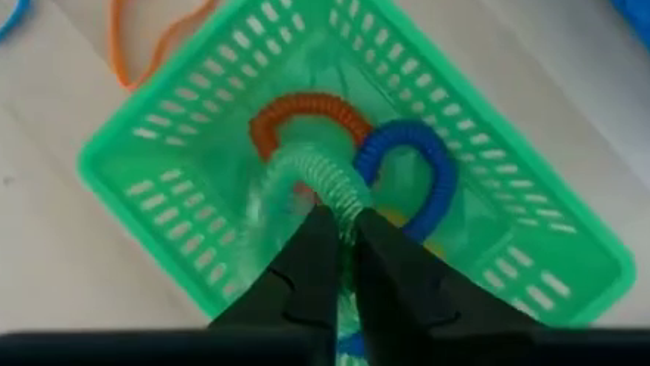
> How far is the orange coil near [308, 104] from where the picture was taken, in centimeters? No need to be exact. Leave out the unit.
20
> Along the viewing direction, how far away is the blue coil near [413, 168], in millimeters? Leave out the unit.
206
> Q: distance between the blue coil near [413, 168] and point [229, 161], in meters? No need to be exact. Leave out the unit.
0.08
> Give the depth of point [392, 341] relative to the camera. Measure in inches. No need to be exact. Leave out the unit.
3
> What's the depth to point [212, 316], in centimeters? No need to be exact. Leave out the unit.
16
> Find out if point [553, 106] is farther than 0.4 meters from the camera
no
